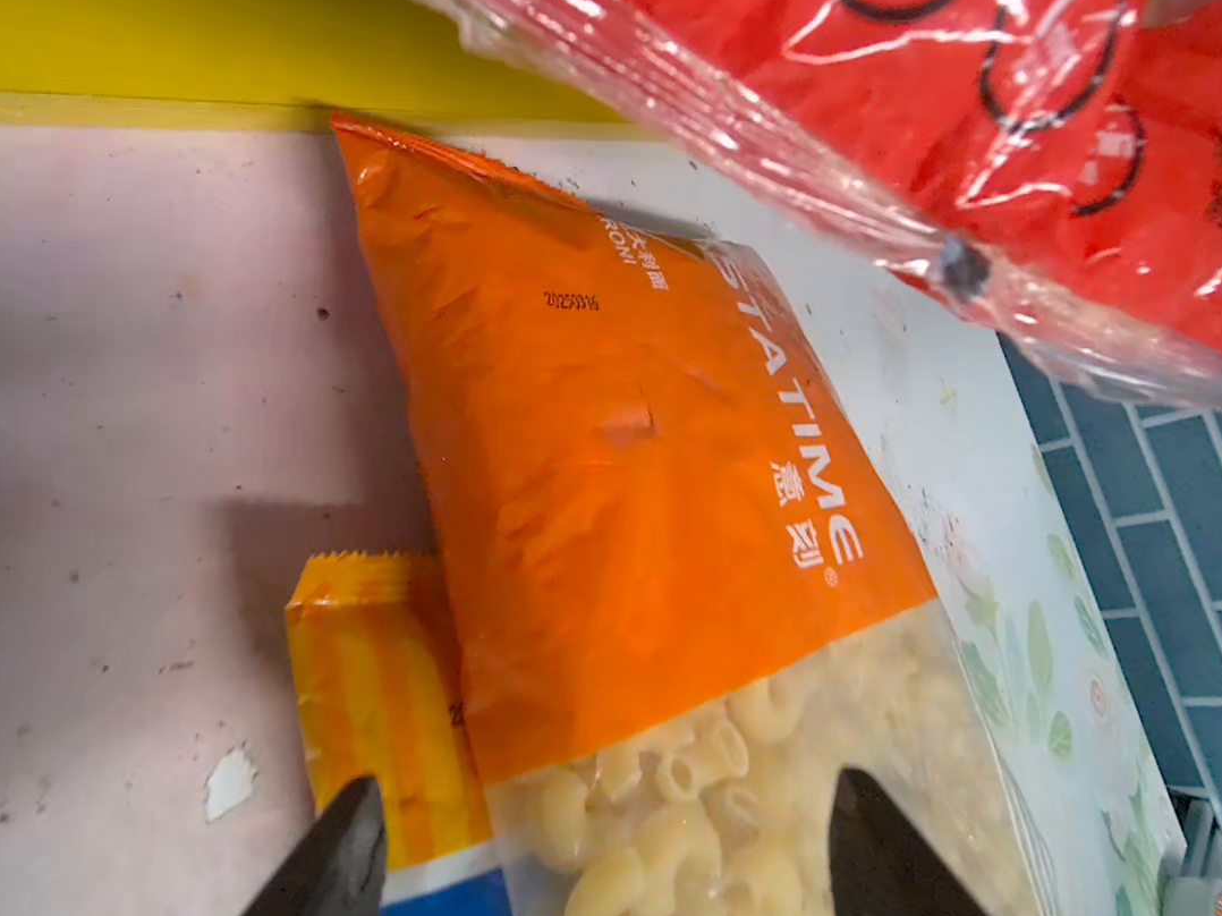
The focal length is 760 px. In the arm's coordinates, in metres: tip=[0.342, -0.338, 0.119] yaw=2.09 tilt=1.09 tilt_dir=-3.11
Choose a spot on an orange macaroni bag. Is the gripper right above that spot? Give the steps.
Orange macaroni bag: at (703, 626)
Spot straight below the gripper: (259, 787)
Error right in the image ~ 0.067 m
Error up in the image ~ 0.030 m
Image right, in the arm's axes = (cos(yaw), sin(yaw)) = (cos(2.09), sin(2.09)) = (-0.496, 0.868)
Image up, in the arm's axes = (-sin(yaw), cos(yaw)) = (-0.868, -0.496)
Move = error right * image right + error up * image up = 0.067 * (-0.496, 0.868) + 0.030 * (-0.868, -0.496) = (-0.059, 0.043) m
New position = tip + move = (0.342, -0.338) + (-0.059, 0.043) = (0.283, -0.295) m
Distance to move = sqrt((-0.059)**2 + 0.043**2) = 0.073 m
Lined up (within 0.02 m)? 0.073 >= 0.02, so no
